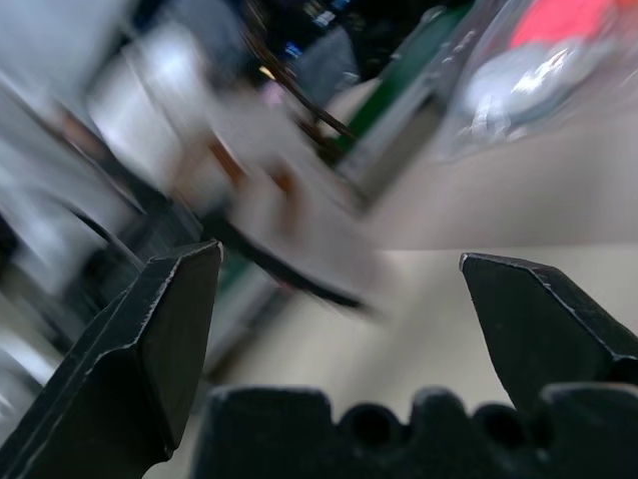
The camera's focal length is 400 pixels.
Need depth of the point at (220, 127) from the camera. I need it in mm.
The camera is 181 mm from the point at (220, 127).
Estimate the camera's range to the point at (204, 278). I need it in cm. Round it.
9 cm, roughly.
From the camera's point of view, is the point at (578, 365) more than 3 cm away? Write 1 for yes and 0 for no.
1
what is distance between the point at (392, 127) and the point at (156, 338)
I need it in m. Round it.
It's about 0.41 m.
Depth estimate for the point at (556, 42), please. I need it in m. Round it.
The depth is 0.35 m.
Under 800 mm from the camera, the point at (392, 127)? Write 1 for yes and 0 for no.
1
